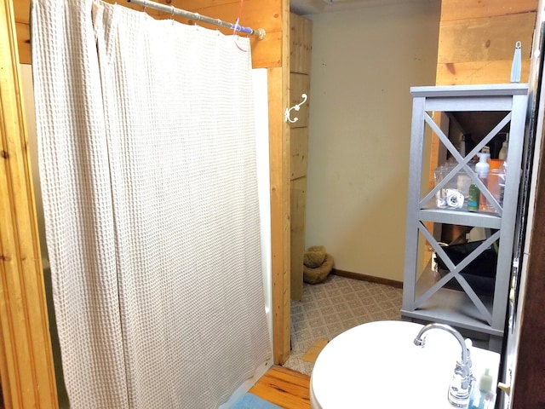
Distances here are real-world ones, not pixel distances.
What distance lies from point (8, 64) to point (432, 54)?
2.61 m

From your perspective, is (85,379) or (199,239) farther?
(199,239)

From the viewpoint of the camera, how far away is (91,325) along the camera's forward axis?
1.25m

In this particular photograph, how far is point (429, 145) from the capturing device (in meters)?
2.44

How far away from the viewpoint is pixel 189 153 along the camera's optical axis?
5.16 feet

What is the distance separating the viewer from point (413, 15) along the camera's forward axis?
2826 millimetres

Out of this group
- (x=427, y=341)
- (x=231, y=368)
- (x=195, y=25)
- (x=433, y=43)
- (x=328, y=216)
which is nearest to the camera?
(x=427, y=341)

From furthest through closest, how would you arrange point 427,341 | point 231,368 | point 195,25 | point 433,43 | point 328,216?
point 328,216 > point 433,43 > point 231,368 > point 195,25 > point 427,341

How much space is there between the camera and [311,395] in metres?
1.03

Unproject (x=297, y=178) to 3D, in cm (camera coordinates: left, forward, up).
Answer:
(-19, 308, 20)

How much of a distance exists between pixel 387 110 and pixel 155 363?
7.86 feet

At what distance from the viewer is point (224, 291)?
1833 mm

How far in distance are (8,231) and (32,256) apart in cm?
9

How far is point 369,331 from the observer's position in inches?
47.5

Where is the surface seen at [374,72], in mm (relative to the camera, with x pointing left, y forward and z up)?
(-754, 3043, 981)

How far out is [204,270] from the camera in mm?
1701

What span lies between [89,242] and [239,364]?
1078mm

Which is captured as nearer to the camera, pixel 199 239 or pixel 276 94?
pixel 199 239

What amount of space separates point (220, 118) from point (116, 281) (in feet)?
2.65

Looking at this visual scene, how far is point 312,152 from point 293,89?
0.66 meters

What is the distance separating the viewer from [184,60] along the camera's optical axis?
1534mm

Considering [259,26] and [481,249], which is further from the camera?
[259,26]

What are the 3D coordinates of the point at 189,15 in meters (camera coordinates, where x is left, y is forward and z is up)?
(0.32, 1.59, 0.73)
